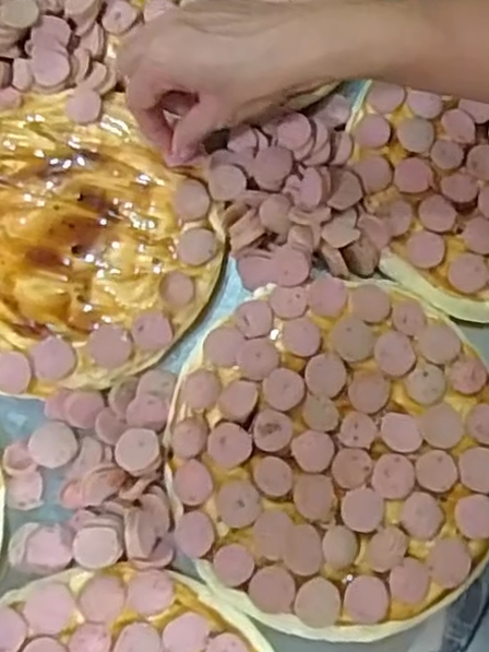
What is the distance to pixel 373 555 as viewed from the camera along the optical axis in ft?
1.413

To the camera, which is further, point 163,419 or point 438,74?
point 163,419

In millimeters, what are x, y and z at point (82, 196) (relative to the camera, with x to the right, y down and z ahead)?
(-101, -84, 493)

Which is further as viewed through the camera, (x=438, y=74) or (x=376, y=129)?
(x=376, y=129)

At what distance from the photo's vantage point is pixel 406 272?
0.467 metres

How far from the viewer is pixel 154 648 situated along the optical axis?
0.429 m

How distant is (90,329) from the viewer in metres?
0.477

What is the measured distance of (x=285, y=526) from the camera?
0.436 meters

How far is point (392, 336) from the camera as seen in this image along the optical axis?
454 millimetres

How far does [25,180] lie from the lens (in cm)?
49.3

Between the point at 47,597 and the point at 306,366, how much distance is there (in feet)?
0.611

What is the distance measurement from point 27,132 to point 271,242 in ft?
0.567

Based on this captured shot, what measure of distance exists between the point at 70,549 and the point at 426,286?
0.255 metres

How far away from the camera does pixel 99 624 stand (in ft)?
1.423

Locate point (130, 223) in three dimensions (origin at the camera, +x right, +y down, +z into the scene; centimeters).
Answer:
(-7.0, -6.7, 49.1)

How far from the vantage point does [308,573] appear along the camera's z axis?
16.88 inches

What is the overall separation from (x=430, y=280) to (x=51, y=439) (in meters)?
0.243

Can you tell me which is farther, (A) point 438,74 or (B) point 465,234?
(B) point 465,234

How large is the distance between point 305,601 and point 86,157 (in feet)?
0.980

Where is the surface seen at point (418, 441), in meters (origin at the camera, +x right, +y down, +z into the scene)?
(0.102, 0.066, 0.443)

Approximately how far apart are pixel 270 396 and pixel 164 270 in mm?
102
